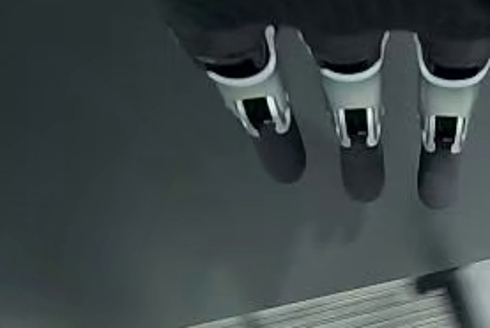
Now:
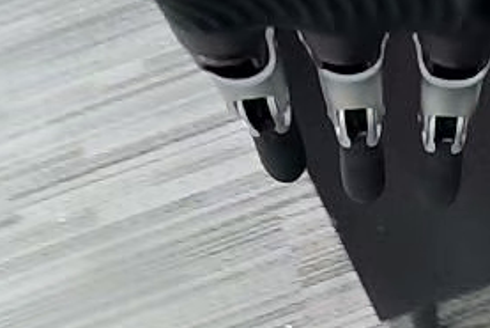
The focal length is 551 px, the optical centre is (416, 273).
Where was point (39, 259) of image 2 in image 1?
out of view
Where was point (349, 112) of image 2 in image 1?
on the gripper
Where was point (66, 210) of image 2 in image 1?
out of view
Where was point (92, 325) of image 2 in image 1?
out of view
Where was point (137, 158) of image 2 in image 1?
out of view
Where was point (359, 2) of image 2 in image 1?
on the gripper
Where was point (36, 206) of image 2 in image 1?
out of view
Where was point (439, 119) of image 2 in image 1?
on the gripper
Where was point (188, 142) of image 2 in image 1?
out of view
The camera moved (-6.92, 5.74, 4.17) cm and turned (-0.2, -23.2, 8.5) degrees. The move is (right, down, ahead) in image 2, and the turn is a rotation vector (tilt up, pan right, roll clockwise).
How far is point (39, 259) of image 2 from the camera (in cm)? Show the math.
In image 1: out of view, so can't triangulate
Depth by eye ≈ 70.6 cm
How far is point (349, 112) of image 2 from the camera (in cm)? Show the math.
In image 1: it moves with the camera, so can't triangulate
Depth by eye ≈ 16.9 cm
